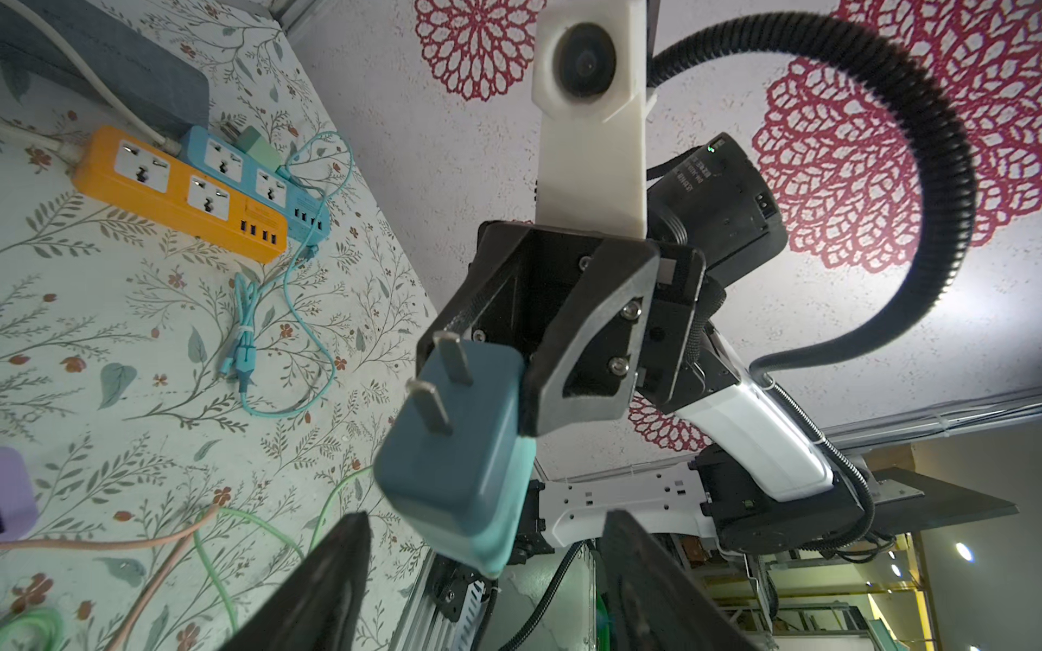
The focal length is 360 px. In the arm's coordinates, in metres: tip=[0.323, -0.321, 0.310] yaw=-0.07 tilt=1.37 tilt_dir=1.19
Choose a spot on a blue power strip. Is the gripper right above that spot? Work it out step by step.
Blue power strip: pixel (266, 180)
Spot straight below the gripper: (75, 609)
Offset right in the picture: about -0.059 m (measured parallel to the ground, though from here the point appears right of the landing spot)
Offset up in the picture: about 0.358 m
Picture right, in the arm's axes = (cos(yaw), sin(yaw)) = (cos(-0.07), sin(-0.07)) = (0.998, -0.070)
Picture up, in the arm's axes = (-sin(yaw), cos(yaw)) = (0.070, 0.998)
Move = offset right * picture right + offset up * picture up = -0.059 * (0.998, -0.070) + 0.358 * (0.070, 0.998) = (-0.034, 0.361) m
New position = tip + move = (0.323, -0.321) + (-0.034, 0.361) = (0.289, 0.040) m
Distance to move = sqrt((-0.034)^2 + 0.361^2) = 0.363 m
Lined up (within 0.02 m)? 0.363 >= 0.02, so no
